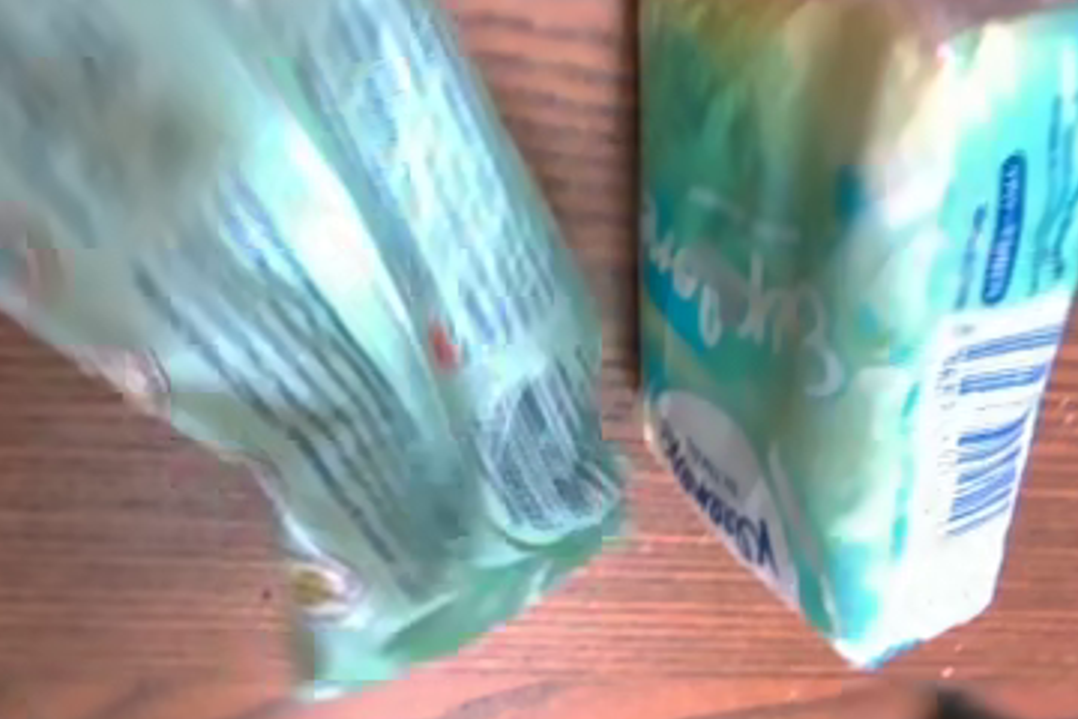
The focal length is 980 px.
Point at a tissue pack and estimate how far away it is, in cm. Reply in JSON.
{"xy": [860, 286], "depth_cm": 9.4}
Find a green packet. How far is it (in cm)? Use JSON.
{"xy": [229, 256], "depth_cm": 11.0}
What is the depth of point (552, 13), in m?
0.125
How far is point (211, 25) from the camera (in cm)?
9.8
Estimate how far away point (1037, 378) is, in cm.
9.9
